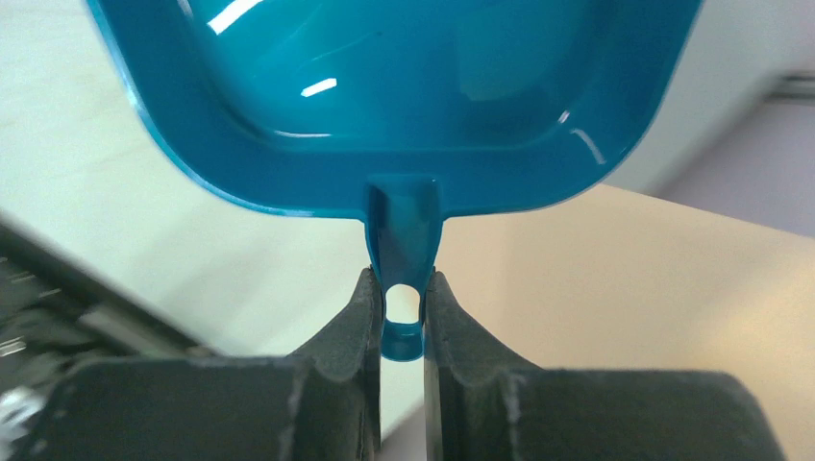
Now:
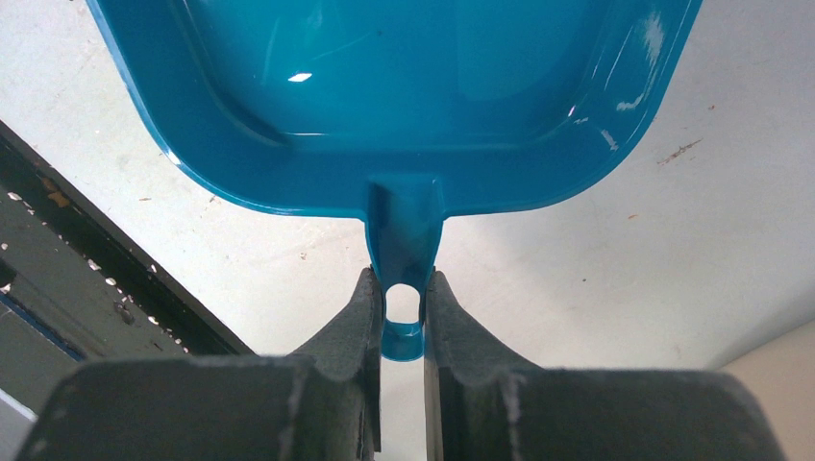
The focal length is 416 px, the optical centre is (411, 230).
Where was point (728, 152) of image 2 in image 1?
hidden
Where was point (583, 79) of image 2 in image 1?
moved
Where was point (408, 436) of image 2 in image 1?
[212, 309]
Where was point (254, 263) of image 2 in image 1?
[49, 179]
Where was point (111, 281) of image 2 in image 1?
out of view
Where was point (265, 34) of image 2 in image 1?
moved
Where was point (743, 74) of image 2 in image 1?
hidden
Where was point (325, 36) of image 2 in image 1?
moved
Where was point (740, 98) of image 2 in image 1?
hidden
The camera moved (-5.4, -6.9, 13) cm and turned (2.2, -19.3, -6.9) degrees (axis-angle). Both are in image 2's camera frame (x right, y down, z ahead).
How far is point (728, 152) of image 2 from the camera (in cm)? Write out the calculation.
Same point in image 1: hidden, so can't triangulate
Depth ~ 21.4 cm
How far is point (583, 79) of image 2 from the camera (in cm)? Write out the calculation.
Same point in image 1: it moved, so can't triangulate
Depth ~ 11.3 cm
